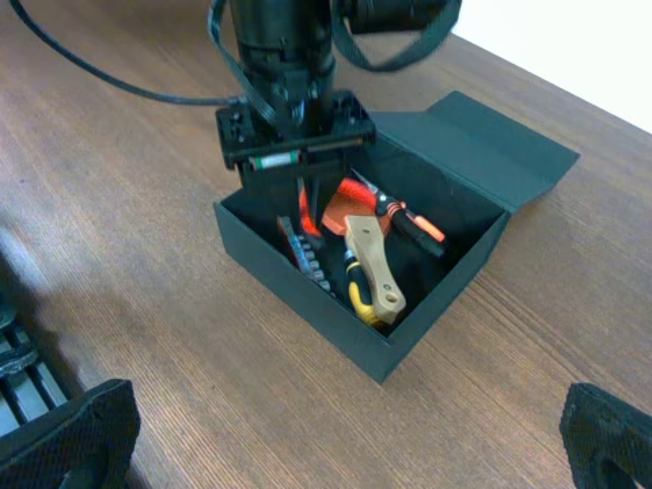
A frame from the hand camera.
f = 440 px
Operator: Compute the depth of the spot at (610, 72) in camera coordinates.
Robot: About 61 cm.
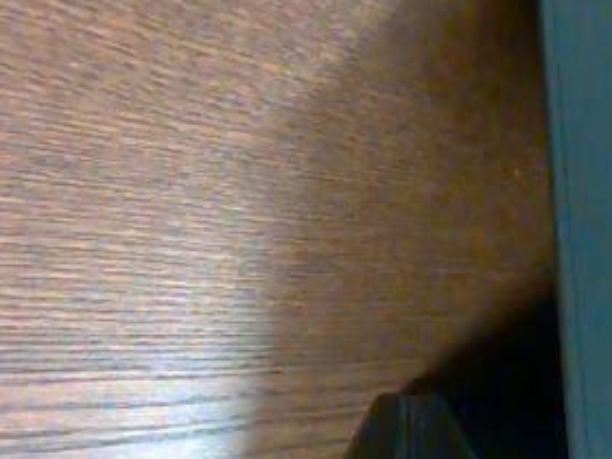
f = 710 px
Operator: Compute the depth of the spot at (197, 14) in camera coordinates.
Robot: About 17 cm.
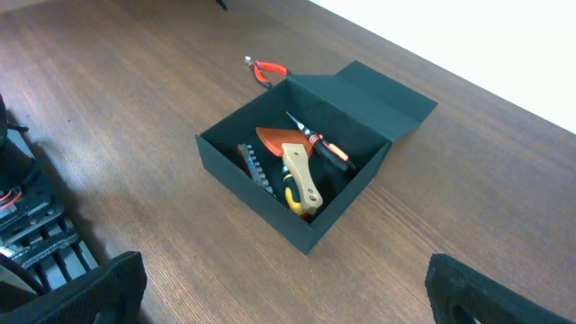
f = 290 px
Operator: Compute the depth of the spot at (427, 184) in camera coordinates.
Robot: About 46 cm.
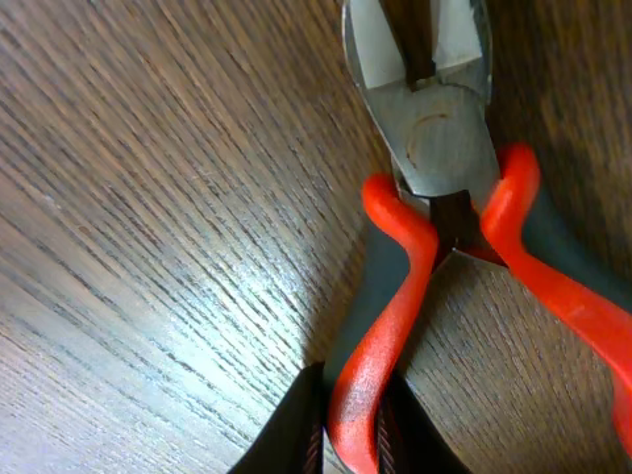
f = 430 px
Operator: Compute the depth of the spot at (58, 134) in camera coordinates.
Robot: About 7 cm.
